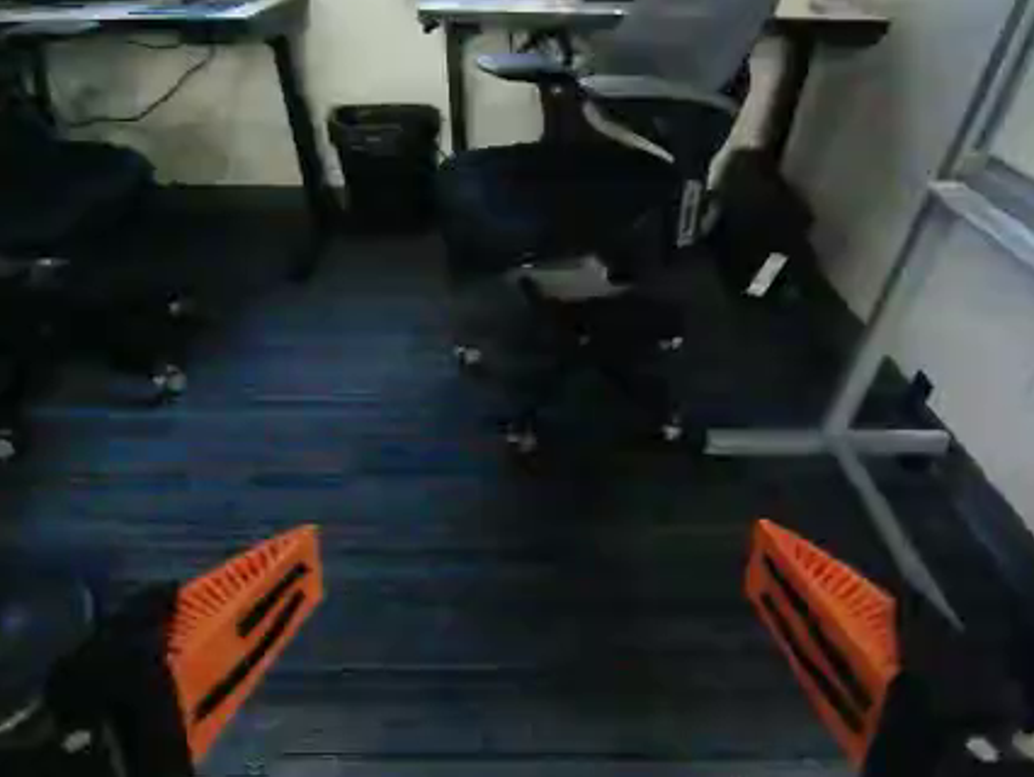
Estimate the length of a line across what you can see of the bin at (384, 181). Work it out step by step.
Real span ≈ 43.8 cm
Edges: (384, 103), (384, 231)
Apparent span = 231 - 103 = 128 px
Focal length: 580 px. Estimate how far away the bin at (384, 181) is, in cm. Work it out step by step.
Depth = focal length * real span / apparent span = 580 * 43.8 / 128 = 198.5 cm
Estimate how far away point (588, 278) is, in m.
1.200
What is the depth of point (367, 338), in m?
1.693
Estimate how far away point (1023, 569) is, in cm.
107.4
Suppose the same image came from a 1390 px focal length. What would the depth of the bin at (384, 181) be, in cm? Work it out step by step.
Depth = focal length * real span / apparent span = 1390 * 43.8 / 128 = 475.6 cm
